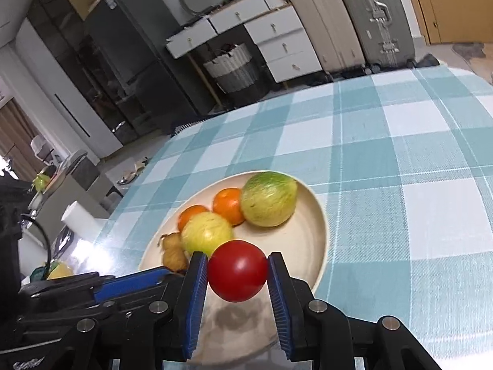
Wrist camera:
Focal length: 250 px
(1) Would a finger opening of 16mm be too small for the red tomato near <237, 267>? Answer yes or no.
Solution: yes
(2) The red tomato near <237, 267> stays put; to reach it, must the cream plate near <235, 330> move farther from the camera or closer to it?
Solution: closer
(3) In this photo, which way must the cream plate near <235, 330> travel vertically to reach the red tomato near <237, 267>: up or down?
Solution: up
